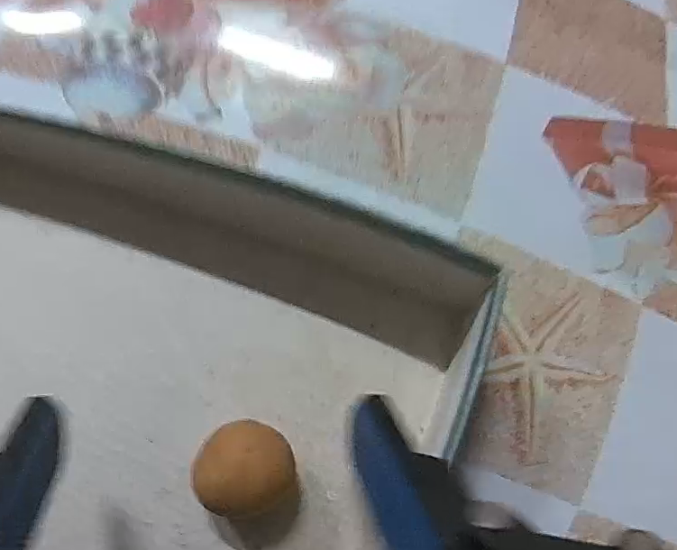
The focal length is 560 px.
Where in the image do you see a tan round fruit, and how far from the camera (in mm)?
[244,470], 122 mm

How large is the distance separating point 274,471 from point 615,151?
14.9cm

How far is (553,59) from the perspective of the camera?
0.596 feet

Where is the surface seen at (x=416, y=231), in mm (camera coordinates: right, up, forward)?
(18, 10, 128)

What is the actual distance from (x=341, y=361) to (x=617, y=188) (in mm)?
108

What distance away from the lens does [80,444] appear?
14.2cm

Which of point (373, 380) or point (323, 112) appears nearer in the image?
point (373, 380)

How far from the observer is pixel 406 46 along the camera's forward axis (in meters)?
0.183

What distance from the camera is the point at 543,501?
142 mm

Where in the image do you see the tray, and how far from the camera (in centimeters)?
[181, 184], 14.4 centimeters

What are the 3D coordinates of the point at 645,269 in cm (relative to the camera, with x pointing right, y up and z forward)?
(10.1, 0.1, 16.1)

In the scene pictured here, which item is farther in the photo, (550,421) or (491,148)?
(491,148)

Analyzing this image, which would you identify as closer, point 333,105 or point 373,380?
point 373,380

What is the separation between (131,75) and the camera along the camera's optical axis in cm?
18.1

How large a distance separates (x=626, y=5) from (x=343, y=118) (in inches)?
5.45

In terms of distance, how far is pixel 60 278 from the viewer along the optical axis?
0.157 m

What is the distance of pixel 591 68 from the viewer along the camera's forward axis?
18.1cm

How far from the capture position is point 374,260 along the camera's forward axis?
0.142 m

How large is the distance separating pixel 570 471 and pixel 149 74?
0.622 feet
